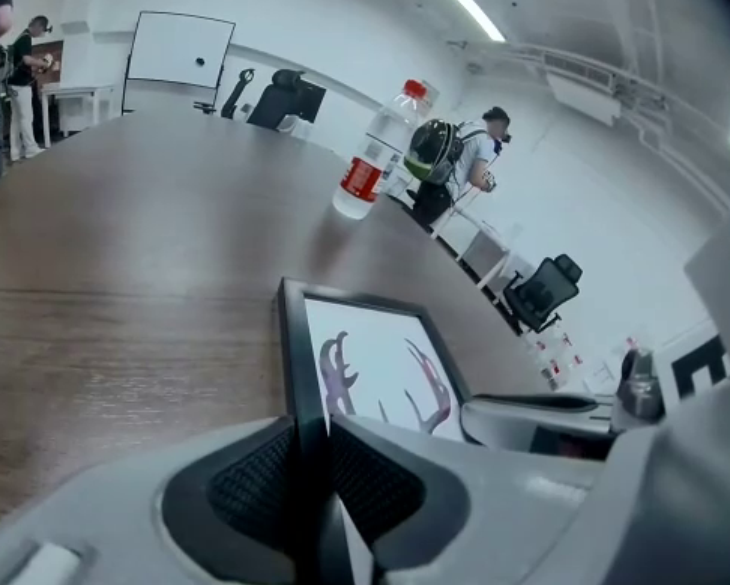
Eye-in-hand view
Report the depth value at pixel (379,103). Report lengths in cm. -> 314.3 cm
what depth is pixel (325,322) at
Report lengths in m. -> 0.156 m
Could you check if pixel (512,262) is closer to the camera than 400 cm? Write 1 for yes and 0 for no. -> 1
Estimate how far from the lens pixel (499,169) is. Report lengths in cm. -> 317.5 cm
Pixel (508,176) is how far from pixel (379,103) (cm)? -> 226.9 cm
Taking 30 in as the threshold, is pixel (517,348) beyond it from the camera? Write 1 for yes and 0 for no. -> 0
